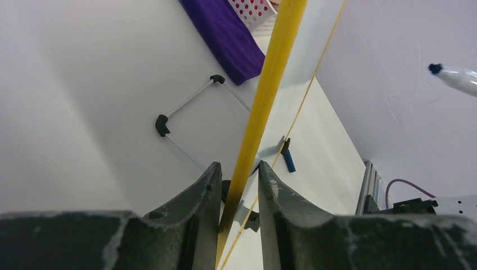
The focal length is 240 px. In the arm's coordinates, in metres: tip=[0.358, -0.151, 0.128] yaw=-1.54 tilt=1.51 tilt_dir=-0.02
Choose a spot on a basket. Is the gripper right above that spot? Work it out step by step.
Basket: pixel (260, 25)
Going straight down, the gripper lands at: (150, 212)
Offset right in the picture ≈ 0.127 m
Offset up in the picture ≈ 0.396 m
Picture right, in the arm's axes = (cos(yaw), sin(yaw)) = (cos(-1.54), sin(-1.54)) = (0.031, -1.000)
Picture up, in the arm's axes = (-sin(yaw), cos(yaw)) = (1.000, 0.031)
Move = offset right * picture right + offset up * picture up = 0.127 * (0.031, -1.000) + 0.396 * (1.000, 0.031) = (0.400, -0.115) m
Goal = tip + move = (0.358, -0.151) + (0.400, -0.115) = (0.758, -0.266) m
Length of the move = sqrt(0.400^2 + (-0.115)^2) = 0.416 m
Lined up (within 0.02 m)? 0.416 >= 0.02, so no
